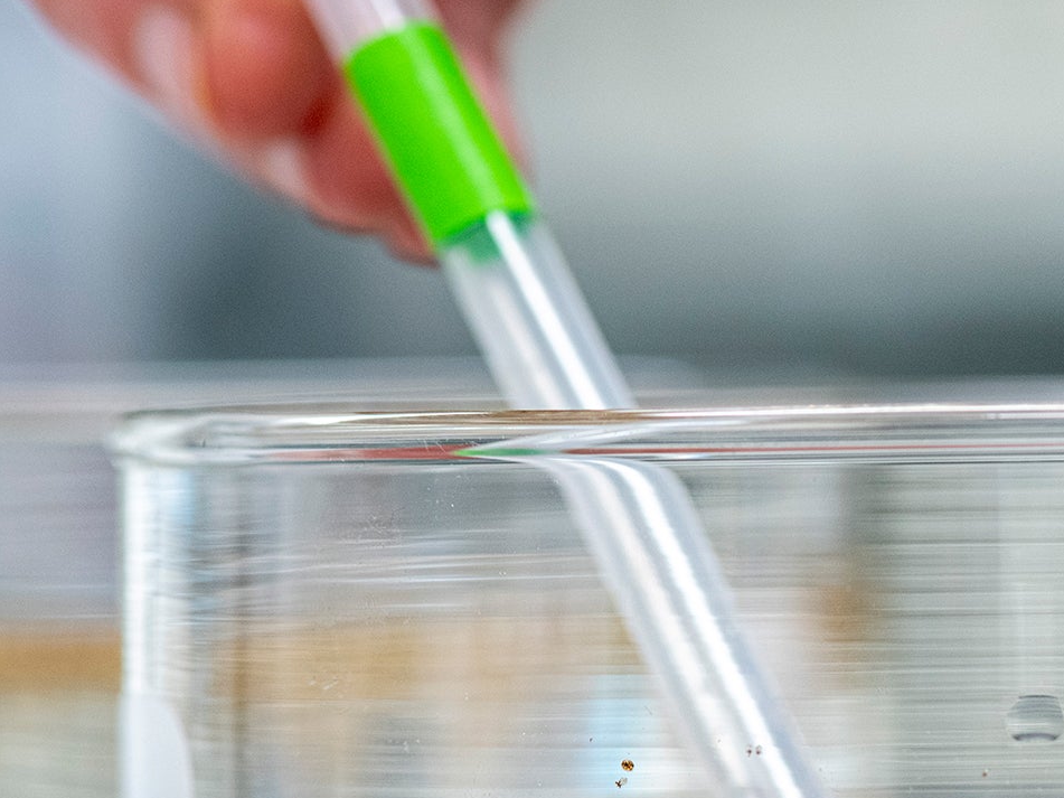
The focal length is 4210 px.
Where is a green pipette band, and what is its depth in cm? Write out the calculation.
Pixel: (435, 133)
Endpoints: (383, 36), (483, 219)
Apparent size = sqrt((483 - 383)^2 + (219 - 36)^2) = 209 px
True size: about 1.4 cm
Distance = focal length * true size / apparent size = 4210 * 1.4 / 209 = 28.2 cm
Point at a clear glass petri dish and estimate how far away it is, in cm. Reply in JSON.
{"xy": [968, 732], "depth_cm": 24.8}
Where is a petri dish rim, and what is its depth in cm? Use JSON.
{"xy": [882, 429], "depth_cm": 24.4}
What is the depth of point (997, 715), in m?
0.248
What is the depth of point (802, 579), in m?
0.247
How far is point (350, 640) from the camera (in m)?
0.254
